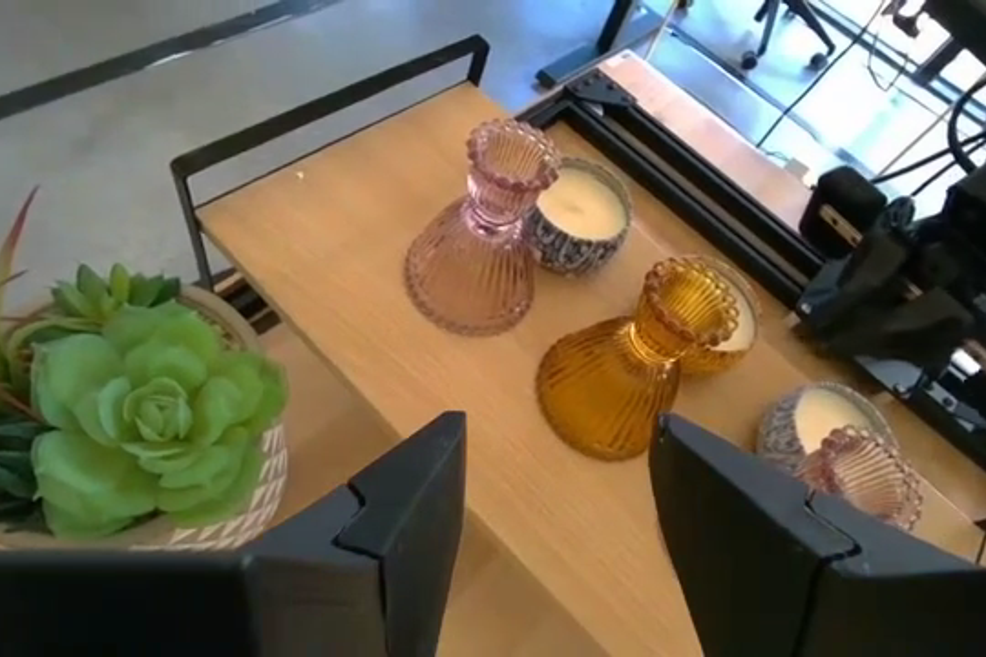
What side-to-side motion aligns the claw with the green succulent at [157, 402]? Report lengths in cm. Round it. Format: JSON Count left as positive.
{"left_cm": 15}
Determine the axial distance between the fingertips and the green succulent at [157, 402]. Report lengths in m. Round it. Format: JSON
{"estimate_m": 0.12}
